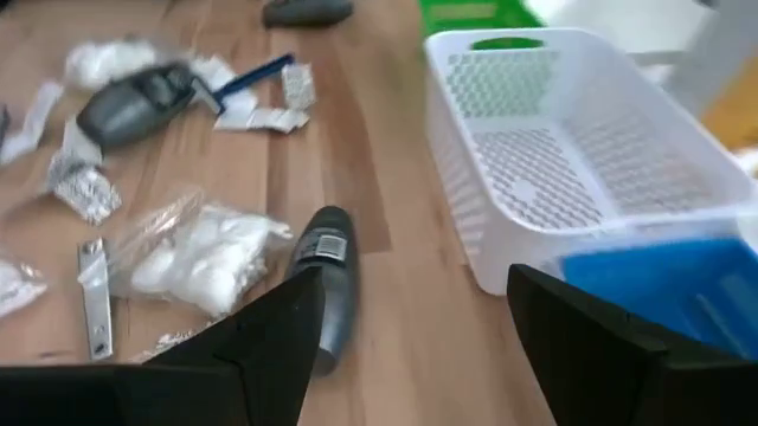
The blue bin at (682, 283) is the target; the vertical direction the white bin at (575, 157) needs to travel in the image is down.
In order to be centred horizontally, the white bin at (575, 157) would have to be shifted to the left.
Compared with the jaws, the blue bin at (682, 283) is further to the right in the image.
